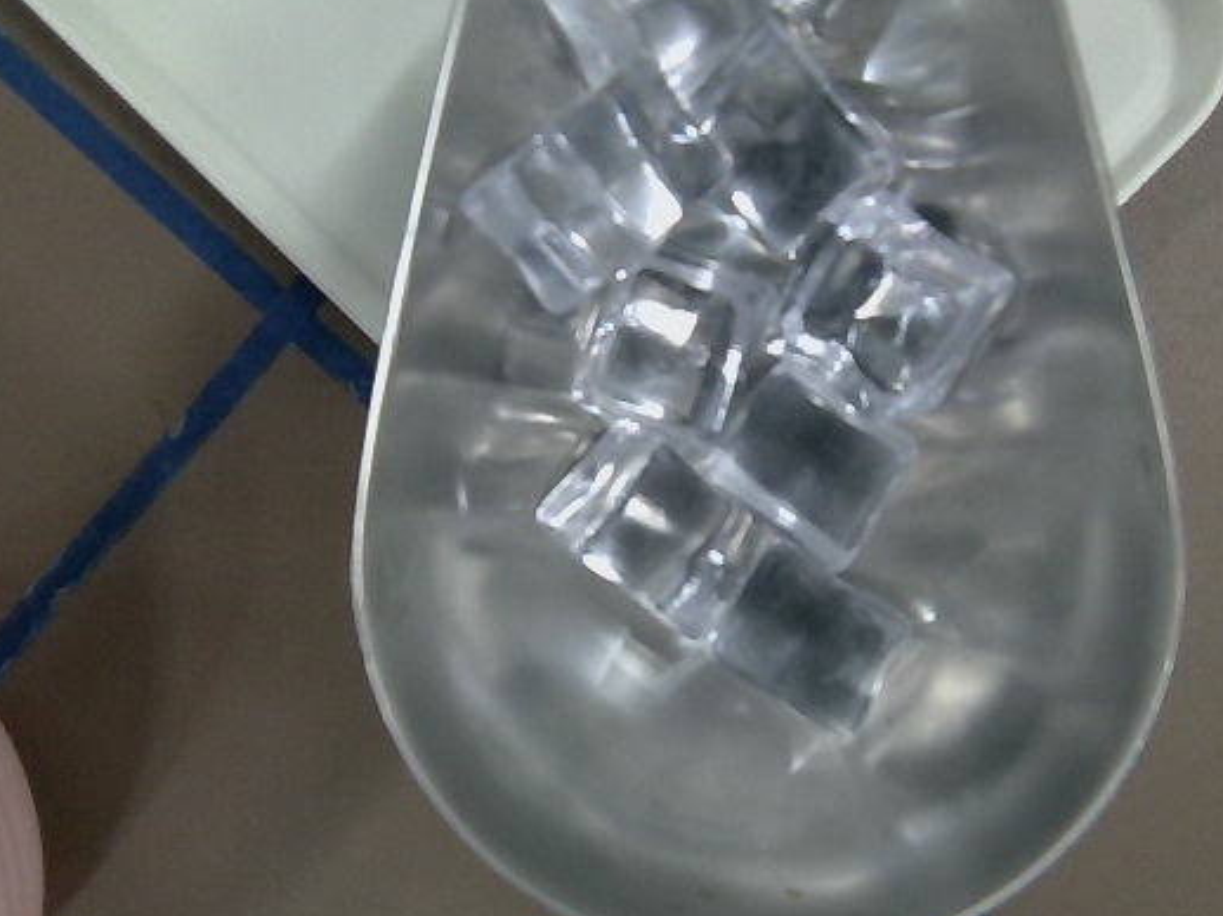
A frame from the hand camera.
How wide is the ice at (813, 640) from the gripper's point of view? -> 19 mm
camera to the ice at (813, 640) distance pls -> 122 mm
